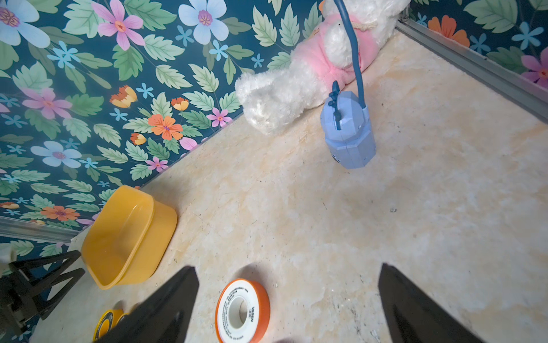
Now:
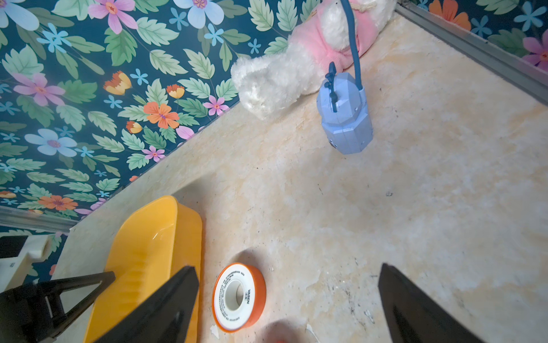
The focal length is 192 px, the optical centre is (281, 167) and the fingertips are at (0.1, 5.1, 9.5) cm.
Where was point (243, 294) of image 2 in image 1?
[246, 311]
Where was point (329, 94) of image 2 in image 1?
[333, 113]
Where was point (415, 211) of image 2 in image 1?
[420, 228]
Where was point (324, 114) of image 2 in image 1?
[328, 131]
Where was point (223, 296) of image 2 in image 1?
[227, 313]
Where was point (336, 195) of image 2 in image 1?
[340, 210]
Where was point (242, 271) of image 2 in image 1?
[245, 287]
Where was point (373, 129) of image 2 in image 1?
[375, 144]
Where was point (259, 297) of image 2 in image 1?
[263, 314]
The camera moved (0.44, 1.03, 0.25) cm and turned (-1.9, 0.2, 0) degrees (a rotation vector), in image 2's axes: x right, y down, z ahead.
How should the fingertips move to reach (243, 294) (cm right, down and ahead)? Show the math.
Match in image 1: (246, 311)
Lens distortion: small
Corrected for the turn = (246, 311) rotated by (1.9, -0.2, 0) degrees = (246, 301)
Disparity in y = 301 - 294 = 7 px, too small to triangulate
Estimated depth ≈ 26.5 cm
Right of the camera ≈ -5.3 cm
Down from the camera ≈ 16.4 cm
Offset = (right, down, depth) - fingertips = (-5.3, 16.4, 26.5) - (0.1, 5.1, 9.5) = (-5.4, 11.3, 17.0) cm
If I closed now, would that point be between the fingertips? no
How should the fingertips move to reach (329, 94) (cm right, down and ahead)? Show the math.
Match in image 1: (333, 113)
Lens distortion: small, but non-square pixels can throw off triangulation
Estimated depth ≈ 21.3 cm
Right of the camera ≈ 5.3 cm
Down from the camera ≈ -7.5 cm
Offset = (right, down, depth) - fingertips = (5.3, -7.5, 21.3) - (0.1, 5.1, 9.5) = (5.2, -12.6, 11.8) cm
If I closed now, would that point be between the fingertips? no
